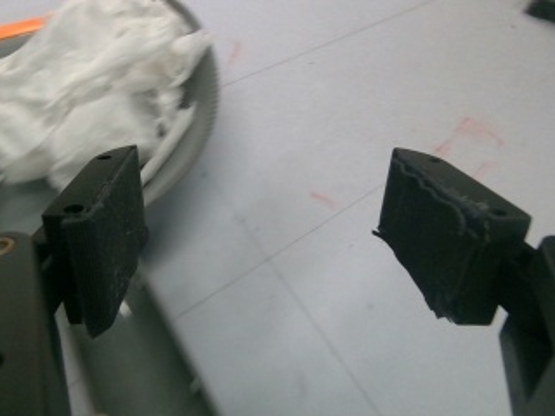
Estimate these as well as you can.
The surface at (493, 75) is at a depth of 25 cm.
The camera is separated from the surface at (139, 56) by 15 cm.
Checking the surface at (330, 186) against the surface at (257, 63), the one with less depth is the surface at (330, 186).
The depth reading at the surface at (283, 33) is 23 cm.
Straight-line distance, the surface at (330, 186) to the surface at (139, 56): 10 cm.
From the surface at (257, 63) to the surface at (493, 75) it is 15 cm.
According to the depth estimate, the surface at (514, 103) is 25 cm from the camera.
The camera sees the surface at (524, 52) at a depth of 27 cm.
